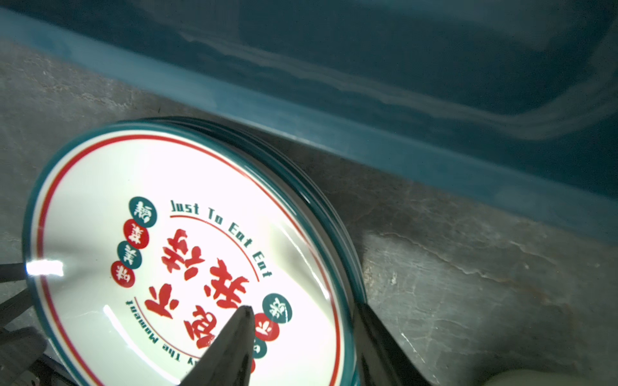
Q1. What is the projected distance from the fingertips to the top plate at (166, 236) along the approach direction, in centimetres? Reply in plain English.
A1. Measured along the approach axis, the fingertips are short of the top plate by 4 centimetres.

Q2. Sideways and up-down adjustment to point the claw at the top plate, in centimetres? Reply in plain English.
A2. You point straight at the top plate after moving 8 centimetres to the left and 1 centimetre up.

